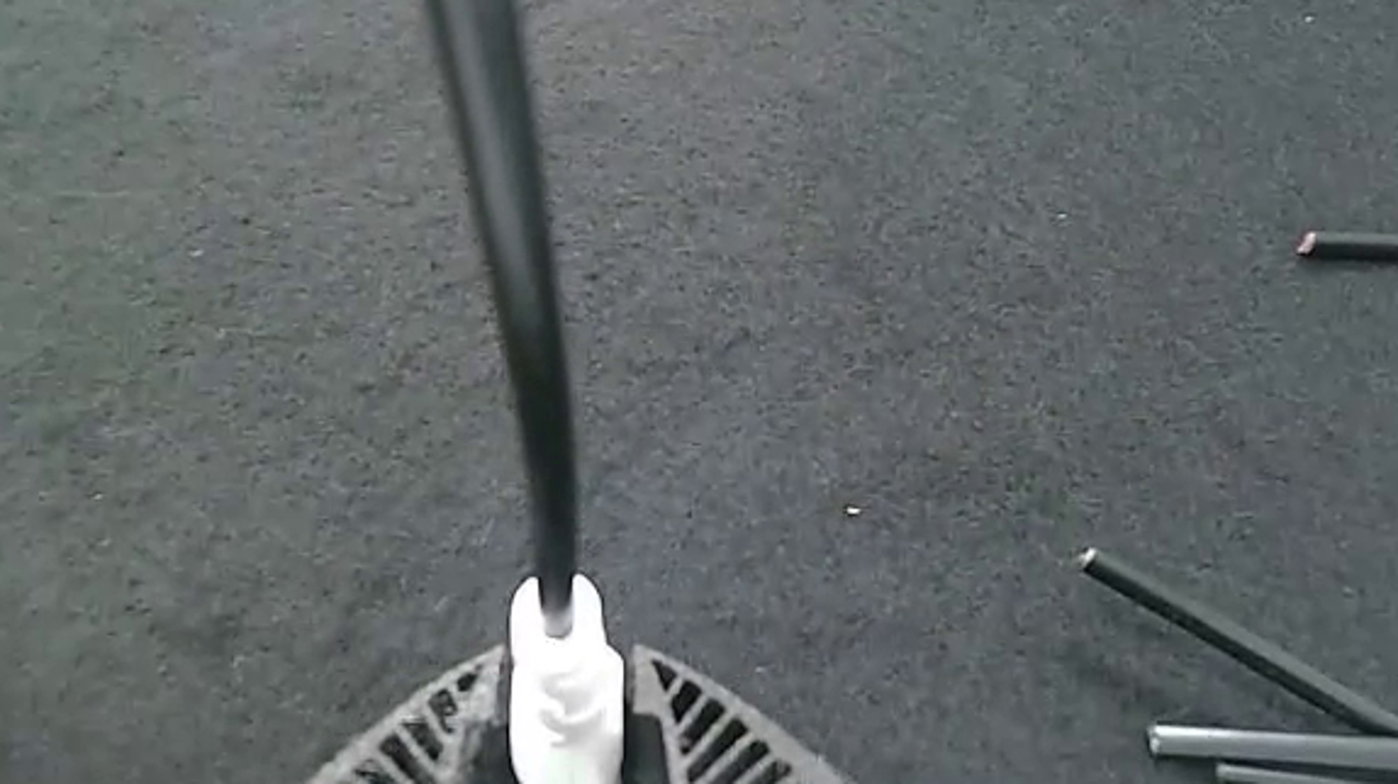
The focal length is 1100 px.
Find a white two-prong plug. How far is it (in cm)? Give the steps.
Location: (558, 753)
Edge pixels: (510, 728), (624, 722)
Size in pixels = √((624 − 510)² + (728 − 722)²) = 114 px
True size ≈ 1.3 cm
Distance from the camera = focal length × true size / size in pixels = 1100 × 1.3 / 114 = 12.5 cm
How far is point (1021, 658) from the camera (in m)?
0.174
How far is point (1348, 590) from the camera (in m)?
0.184
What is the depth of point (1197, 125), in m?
0.246
